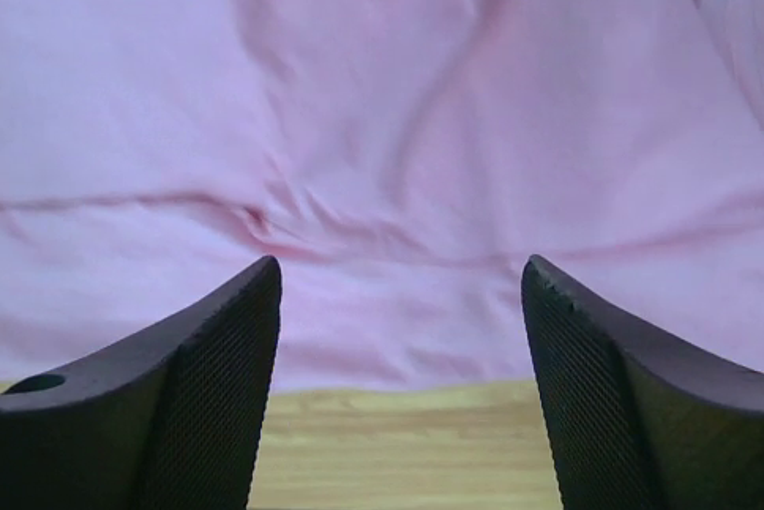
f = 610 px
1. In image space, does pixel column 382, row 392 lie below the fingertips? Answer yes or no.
Yes.
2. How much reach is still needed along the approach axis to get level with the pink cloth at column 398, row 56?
I'd say 11.3 cm.
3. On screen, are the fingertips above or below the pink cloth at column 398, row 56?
In the picture, the fingertips are below the pink cloth at column 398, row 56.
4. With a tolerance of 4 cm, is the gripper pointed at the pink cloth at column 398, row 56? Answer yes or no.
yes
